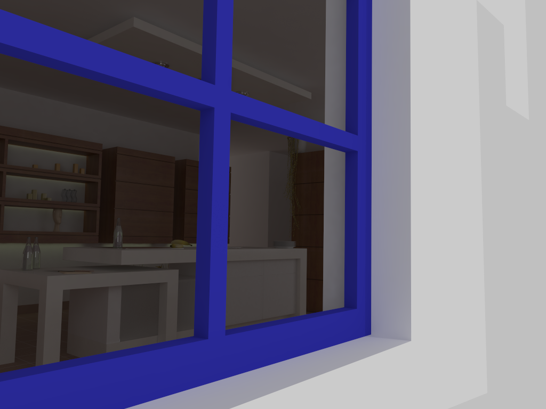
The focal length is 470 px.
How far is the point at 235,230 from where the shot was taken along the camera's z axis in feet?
29.9

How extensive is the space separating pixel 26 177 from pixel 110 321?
2.84 metres

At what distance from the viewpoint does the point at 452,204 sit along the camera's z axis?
109 cm

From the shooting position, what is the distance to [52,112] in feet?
18.5

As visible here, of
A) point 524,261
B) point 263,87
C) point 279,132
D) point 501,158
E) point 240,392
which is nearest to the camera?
point 240,392

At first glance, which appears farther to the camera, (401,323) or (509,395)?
(509,395)

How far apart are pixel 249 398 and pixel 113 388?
0.51 ft

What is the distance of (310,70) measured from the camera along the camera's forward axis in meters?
4.50

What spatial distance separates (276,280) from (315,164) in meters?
1.92

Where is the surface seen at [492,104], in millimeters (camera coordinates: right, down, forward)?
(637, -290, 1373)

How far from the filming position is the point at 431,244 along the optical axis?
98 cm

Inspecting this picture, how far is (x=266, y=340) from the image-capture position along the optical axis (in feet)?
2.30

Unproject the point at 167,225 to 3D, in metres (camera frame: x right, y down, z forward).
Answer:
(-1.44, 0.28, 6.41)

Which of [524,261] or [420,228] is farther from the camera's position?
[524,261]

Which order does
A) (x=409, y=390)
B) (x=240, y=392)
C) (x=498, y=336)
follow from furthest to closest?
(x=498, y=336)
(x=409, y=390)
(x=240, y=392)

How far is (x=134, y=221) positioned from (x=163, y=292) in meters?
2.66

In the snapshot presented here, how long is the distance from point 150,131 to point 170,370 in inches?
254

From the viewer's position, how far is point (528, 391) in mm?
1604

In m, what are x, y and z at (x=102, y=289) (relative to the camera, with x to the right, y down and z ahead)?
(-1.20, 0.60, 3.33)

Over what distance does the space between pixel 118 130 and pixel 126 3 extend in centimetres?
323

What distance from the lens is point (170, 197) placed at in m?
6.48

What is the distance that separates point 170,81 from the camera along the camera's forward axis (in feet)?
1.90

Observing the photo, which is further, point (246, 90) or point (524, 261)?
point (246, 90)
